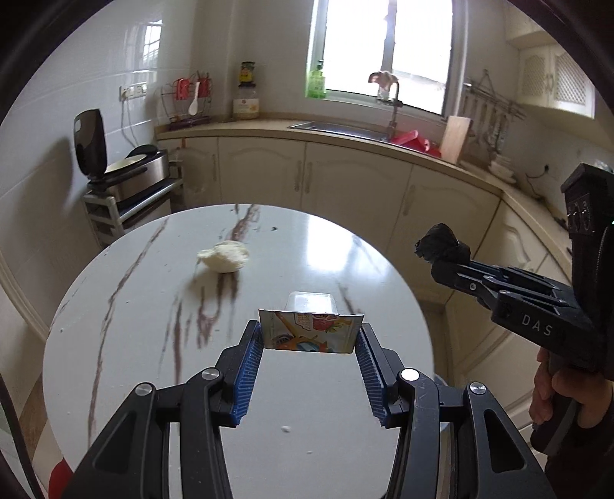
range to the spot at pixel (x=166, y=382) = 20.3 cm.
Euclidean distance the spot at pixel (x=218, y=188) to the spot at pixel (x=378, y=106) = 101.0 cm.
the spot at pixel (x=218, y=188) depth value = 107.4 cm.
